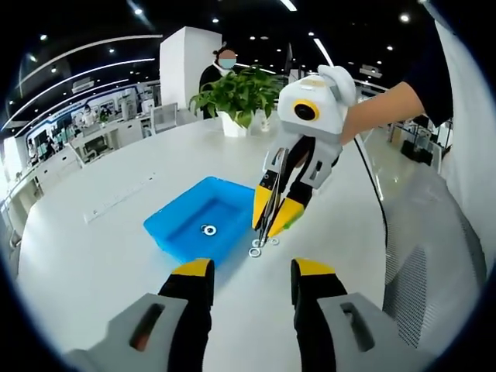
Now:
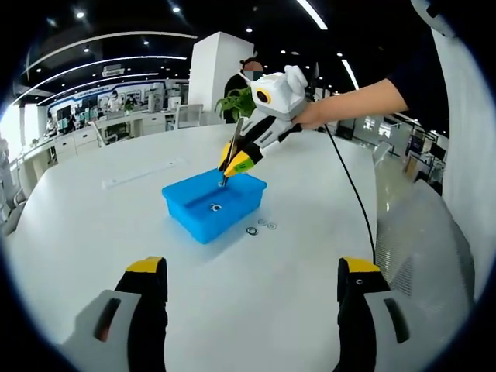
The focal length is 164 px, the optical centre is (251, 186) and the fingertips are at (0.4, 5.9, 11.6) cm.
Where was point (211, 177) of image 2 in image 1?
[200, 192]
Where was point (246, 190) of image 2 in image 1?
[240, 204]
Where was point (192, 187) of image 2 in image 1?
[178, 209]
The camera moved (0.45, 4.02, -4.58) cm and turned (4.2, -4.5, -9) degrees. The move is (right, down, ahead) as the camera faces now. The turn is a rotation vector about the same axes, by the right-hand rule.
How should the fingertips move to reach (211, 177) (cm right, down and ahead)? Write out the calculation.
Match in image 1: (200, 192)
Lens distortion: small
Corrected for the turn = (200, 192) rotated by (-4.2, 4.5, 9) degrees = (212, 197)
Disparity in y = 197 − 177 = 20 px
Pixels from centre = 197 − 186 = 11 px
Depth = (focal length × move down − pixels from centre × move ahead) ÷ disparity = (164 × 4.02 − 11 × (-4.58)) ÷ 20 = (659.28 − (-50.38)) ÷ 20 = 709.66 ÷ 20 = 35.5 cm
Right of the camera = (x − centre x) × depth ÷ focal length = (211 − 251) × 35.5 ÷ 164 = -8.7 cm
Down from the camera = (y − centre y) × depth ÷ focal length = (177 − 186) × 35.5 ÷ 164 = -1.9 cm
Offset = (right, down, depth) − fingertips = (-8.7, -1.9, 35.5) − (0.4, 5.9, 11.6) = (-9.1, -7.8, 23.9) cm
Between the fingers? no
